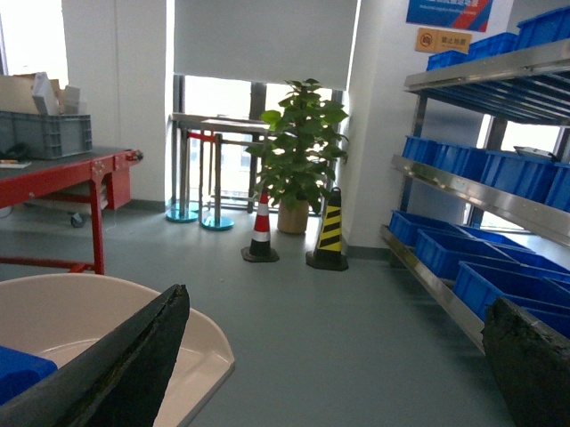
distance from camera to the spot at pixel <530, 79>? 1.564 m
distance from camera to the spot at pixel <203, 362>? 0.275 m
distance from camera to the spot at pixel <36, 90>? 1.734 m
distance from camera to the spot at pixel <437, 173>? 2.094 m
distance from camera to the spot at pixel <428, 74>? 2.341 m
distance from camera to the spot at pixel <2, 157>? 1.744 m
